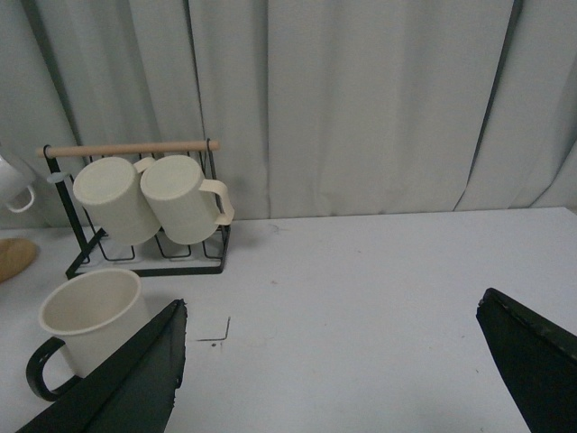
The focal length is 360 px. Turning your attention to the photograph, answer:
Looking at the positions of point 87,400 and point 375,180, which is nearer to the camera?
point 87,400

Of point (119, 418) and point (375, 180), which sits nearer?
point (119, 418)

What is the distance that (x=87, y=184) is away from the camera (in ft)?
1.405

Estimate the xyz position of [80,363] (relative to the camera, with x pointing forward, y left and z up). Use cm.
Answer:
(34.0, 19.9, -13.6)

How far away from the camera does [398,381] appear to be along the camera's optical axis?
36.6 cm

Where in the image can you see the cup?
(91, 319)

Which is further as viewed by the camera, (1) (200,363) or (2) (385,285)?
(2) (385,285)

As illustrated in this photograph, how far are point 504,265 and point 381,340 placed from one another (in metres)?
0.250

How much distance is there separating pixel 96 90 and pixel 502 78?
1.836 feet

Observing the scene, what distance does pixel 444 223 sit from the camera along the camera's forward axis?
0.629 m

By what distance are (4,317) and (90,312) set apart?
0.530 ft

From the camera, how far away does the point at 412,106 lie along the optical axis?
526mm

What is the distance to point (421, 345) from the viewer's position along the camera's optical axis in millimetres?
404

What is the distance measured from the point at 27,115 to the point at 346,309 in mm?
525

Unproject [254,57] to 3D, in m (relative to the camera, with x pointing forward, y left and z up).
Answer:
(0.481, 0.046, 0.220)

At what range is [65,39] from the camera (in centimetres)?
46.9

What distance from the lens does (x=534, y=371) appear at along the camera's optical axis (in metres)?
0.080

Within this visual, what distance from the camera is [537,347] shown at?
7.8cm
